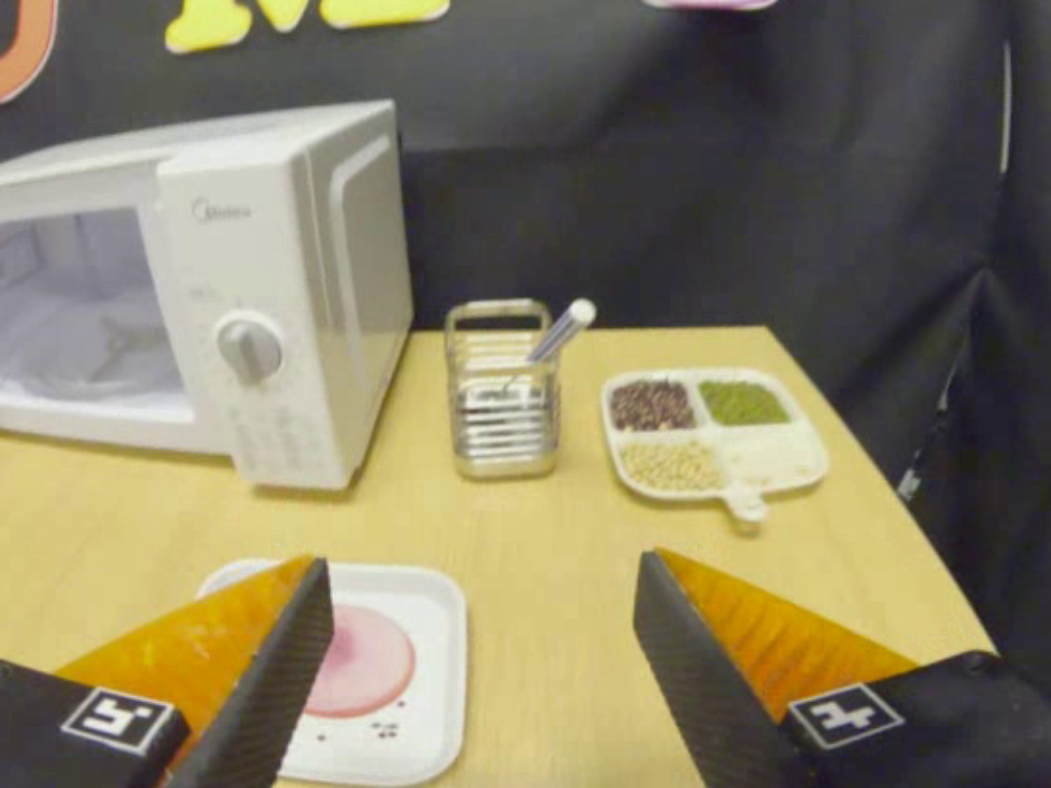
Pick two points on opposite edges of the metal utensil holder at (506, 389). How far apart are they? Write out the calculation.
True span ≈ 7.8 cm
Edges: (448, 389), (558, 389)
Apparent span = 558 - 448 = 110 px
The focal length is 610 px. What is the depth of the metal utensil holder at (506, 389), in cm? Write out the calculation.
Distance = focal length · true span / apparent span = 610 · 7.8 / 110 = 43.3 cm
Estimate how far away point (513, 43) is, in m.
0.653
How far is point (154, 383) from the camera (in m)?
0.465
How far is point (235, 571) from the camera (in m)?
0.332
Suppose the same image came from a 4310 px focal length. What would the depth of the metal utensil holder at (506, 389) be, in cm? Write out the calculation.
Distance = focal length · true span / apparent span = 4310 · 7.8 / 110 = 305.6 cm
